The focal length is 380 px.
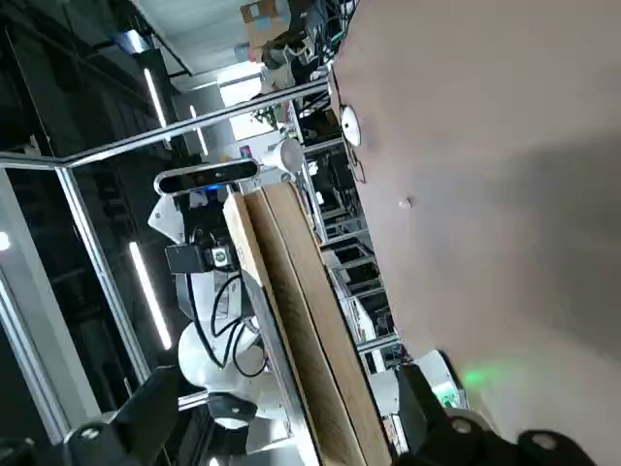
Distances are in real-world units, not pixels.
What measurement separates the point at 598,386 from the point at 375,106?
80.3 cm

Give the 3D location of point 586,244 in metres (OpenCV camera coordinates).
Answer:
(0.294, 0.010, 0.398)

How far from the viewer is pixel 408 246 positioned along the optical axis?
110.4 cm

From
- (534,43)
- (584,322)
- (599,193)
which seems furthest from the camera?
(584,322)

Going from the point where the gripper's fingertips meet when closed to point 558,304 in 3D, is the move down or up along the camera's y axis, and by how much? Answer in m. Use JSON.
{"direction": "down", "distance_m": 0.035}

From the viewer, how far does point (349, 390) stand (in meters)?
0.154

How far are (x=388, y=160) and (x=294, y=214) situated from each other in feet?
3.048

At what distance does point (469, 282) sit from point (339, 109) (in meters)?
0.972

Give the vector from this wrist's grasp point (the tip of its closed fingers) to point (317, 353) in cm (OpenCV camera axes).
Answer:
(1.1, -0.5, 0.2)

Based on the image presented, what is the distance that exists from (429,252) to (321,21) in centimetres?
80.2

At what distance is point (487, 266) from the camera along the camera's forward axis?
643 mm

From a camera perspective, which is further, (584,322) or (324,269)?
(584,322)

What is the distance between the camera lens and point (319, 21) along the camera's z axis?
1.187 m

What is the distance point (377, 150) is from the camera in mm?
1135

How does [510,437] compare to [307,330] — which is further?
[510,437]

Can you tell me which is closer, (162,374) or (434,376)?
(162,374)

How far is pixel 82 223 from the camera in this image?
5.171 ft

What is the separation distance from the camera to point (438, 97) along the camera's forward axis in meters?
0.641

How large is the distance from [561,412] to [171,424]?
0.612 metres

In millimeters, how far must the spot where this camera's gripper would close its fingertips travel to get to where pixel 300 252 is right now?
47

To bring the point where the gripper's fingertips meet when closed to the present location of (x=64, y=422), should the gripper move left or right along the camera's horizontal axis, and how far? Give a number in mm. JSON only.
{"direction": "left", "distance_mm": 738}

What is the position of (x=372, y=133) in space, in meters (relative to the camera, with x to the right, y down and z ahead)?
(0.183, -0.307, 1.140)

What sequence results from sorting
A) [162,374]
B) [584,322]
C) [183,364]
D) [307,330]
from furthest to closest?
[183,364], [584,322], [307,330], [162,374]

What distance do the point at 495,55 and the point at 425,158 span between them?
0.329 m

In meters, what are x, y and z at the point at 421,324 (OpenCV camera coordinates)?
(0.358, 0.294, 1.224)

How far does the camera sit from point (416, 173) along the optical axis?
85.8 cm

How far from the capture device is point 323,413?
0.517 feet
